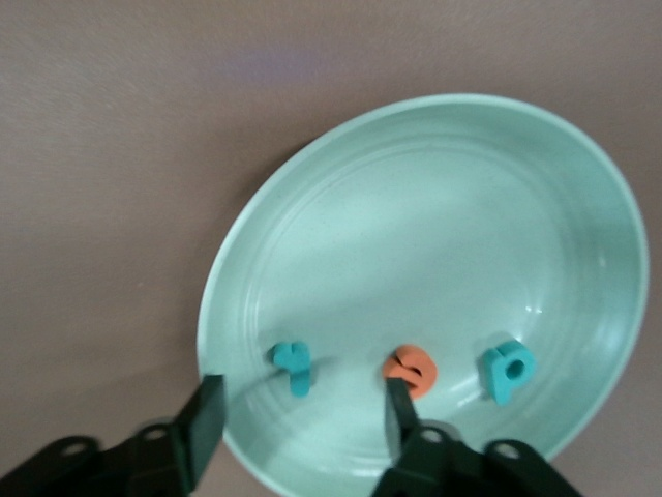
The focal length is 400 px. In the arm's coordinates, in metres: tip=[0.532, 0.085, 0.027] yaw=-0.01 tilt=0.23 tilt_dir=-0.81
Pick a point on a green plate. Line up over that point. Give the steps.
Green plate: at (434, 207)
Going straight down, the gripper lands at: (302, 368)
Error right in the picture ≈ 0.059 m
Error up in the picture ≈ 0.072 m
Picture right, in the arm's axes = (cos(yaw), sin(yaw)) = (cos(-0.01), sin(-0.01)) = (1.000, -0.010)
Picture up, in the arm's axes = (-sin(yaw), cos(yaw)) = (0.010, 1.000)
Move = error right · picture right + error up · picture up = 0.059 · (1.000, -0.010) + 0.072 · (0.010, 1.000) = (0.060, 0.071) m
New position = tip + move = (0.532, 0.085) + (0.060, 0.071) = (0.592, 0.156) m
Length of the move = √(0.060² + 0.071²) = 0.093 m
Lined up to begin with (within 0.02 m)? 0.093 ≥ 0.02, so no
